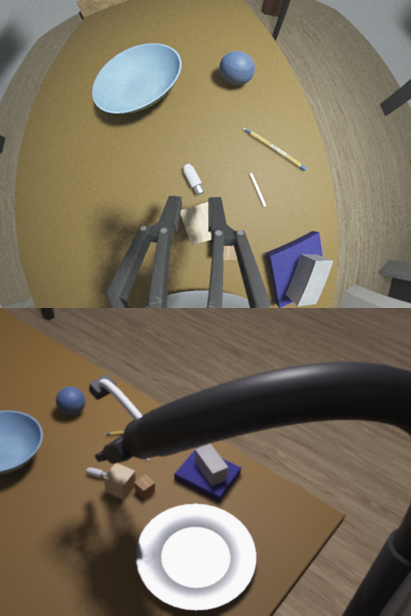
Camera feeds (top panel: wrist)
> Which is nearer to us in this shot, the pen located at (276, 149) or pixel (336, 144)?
It's the pen located at (276, 149).
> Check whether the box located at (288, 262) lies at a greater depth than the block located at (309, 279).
yes
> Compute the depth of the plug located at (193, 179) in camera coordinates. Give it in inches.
It's about 9.0 in away.
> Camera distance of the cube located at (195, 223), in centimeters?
That's 18.4 cm.
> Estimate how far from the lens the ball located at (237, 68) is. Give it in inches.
It's about 9.6 in away.
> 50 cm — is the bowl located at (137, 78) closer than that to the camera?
yes
